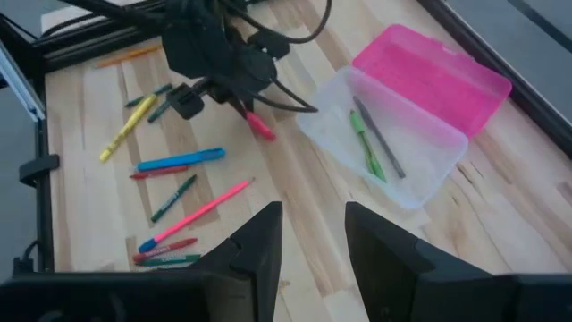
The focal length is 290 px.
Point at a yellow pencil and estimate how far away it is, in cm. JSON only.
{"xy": [146, 104], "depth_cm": 49.0}
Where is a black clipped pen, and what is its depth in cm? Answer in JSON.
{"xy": [368, 121], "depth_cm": 45.2}
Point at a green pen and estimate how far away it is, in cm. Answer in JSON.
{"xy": [191, 179], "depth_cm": 43.1}
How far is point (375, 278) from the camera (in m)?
0.078
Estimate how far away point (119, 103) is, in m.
0.506
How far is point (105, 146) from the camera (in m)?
0.470
